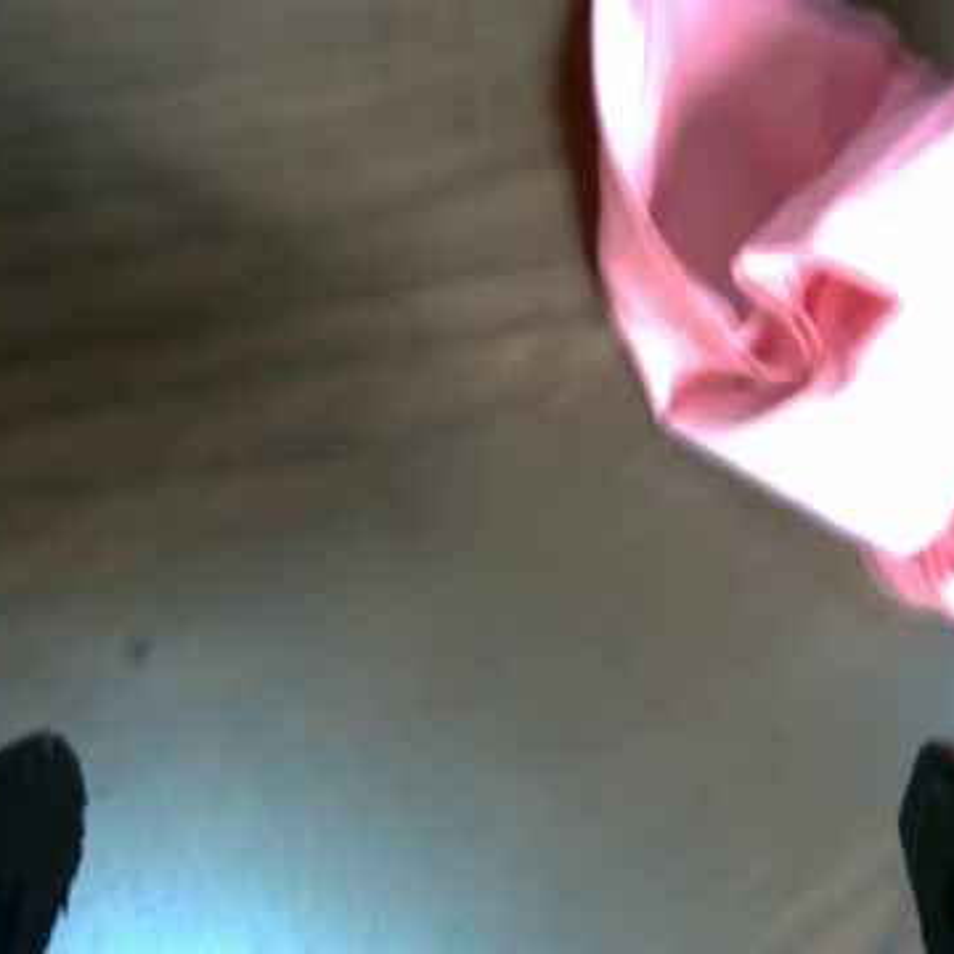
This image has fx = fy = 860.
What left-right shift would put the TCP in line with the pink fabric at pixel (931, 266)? right: 0.110 m
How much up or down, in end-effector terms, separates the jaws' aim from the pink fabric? up: 0.027 m
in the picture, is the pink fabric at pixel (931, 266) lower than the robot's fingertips no
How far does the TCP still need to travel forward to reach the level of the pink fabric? 0.139 m
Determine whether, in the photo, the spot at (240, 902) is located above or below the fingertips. below
